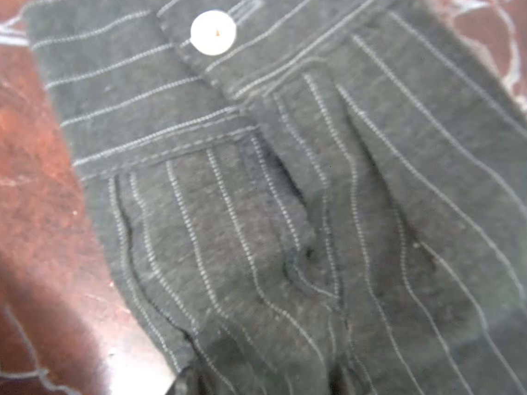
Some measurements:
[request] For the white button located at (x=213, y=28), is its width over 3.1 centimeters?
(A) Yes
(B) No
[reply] (B)
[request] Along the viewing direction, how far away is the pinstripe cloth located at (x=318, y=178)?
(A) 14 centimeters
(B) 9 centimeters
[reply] (B)
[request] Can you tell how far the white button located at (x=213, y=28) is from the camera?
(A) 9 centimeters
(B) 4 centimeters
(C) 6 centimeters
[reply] (A)
